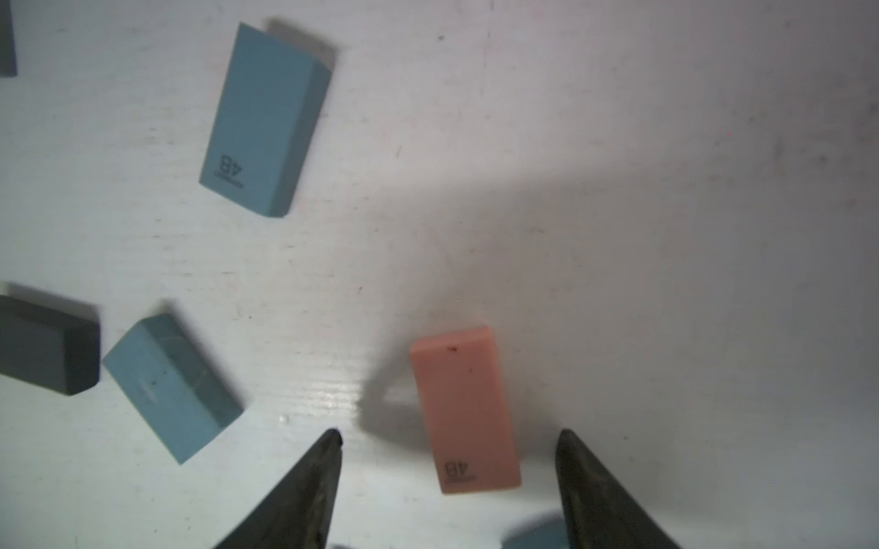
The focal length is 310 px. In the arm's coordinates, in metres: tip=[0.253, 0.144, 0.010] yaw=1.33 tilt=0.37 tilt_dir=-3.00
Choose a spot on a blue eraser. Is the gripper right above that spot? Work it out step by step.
Blue eraser: at (276, 78)
Where the gripper would land: (444, 448)
Gap right in the image ≈ -0.047 m
Gap up in the image ≈ 0.100 m
Image right, in the arm's axes = (cos(yaw), sin(yaw)) = (cos(1.33), sin(1.33)) = (0.238, 0.971)
Image up, in the arm's axes = (-sin(yaw), cos(yaw)) = (-0.971, 0.238)
Move = gap right × image right + gap up × image up = -0.047 × (0.238, 0.971) + 0.100 × (-0.971, 0.238) = (-0.108, -0.022) m
Goal = tip + move = (0.253, 0.144) + (-0.108, -0.022) = (0.145, 0.122) m
Distance to move = √((-0.108)² + (-0.022)²) = 0.110 m
Lined up (within 0.02 m)? 0.110 ≥ 0.02, so no
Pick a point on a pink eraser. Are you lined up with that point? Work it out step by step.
Pink eraser: at (456, 367)
Where the gripper would land: (444, 448)
Gap right in the image ≈ 0.003 m
Gap up in the image ≈ 0.025 m
Image right, in the arm's axes = (cos(yaw), sin(yaw)) = (cos(1.33), sin(1.33)) = (0.238, 0.971)
Image up, in the arm's axes = (-sin(yaw), cos(yaw)) = (-0.971, 0.238)
Move = gap right × image right + gap up × image up = 0.003 × (0.238, 0.971) + 0.025 × (-0.971, 0.238) = (-0.024, 0.009) m
Goal = tip + move = (0.253, 0.144) + (-0.024, 0.009) = (0.229, 0.153) m
Distance to move = √((-0.024)² + 0.009²) = 0.026 m
Lined up (within 0.02 m)? 0.026 ≥ 0.02, so no
